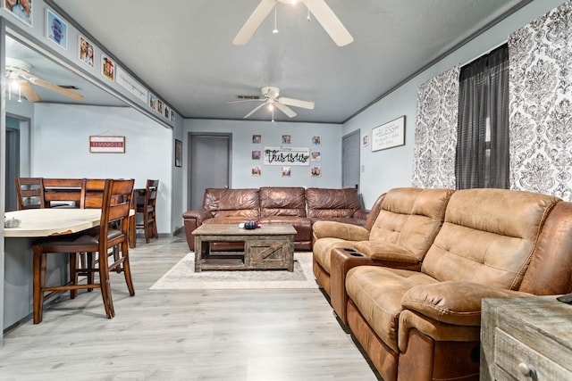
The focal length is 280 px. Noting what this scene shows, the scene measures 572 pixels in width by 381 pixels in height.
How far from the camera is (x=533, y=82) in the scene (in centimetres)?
186

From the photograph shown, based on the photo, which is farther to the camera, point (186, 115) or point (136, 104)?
point (186, 115)

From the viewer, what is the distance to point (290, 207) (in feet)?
16.1

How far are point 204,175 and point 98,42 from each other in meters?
3.50

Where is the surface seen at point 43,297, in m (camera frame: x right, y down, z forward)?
(-1.79, 0.79, 2.04)

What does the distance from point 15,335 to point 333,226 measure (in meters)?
2.54

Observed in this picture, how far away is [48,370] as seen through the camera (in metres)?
1.50

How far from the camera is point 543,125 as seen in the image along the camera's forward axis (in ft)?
5.86

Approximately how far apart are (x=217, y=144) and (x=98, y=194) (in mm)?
2935

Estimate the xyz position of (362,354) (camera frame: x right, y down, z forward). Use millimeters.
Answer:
(462, 994, 1673)

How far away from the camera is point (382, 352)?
1.35m

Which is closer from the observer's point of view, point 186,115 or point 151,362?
point 151,362

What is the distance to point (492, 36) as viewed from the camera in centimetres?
229

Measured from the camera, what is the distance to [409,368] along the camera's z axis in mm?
1163

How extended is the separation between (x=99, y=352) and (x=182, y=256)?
2.19 metres

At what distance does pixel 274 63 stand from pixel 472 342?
3063mm

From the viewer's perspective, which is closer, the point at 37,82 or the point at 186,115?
the point at 37,82

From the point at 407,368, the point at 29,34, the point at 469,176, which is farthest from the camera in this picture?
the point at 469,176

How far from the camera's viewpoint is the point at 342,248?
2104 millimetres

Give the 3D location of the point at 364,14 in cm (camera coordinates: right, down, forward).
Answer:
(63, -141, 222)

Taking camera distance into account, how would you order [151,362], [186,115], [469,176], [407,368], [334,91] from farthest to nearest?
[186,115]
[334,91]
[469,176]
[151,362]
[407,368]

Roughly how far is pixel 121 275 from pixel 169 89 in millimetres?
2664

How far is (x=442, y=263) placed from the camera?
1743 millimetres
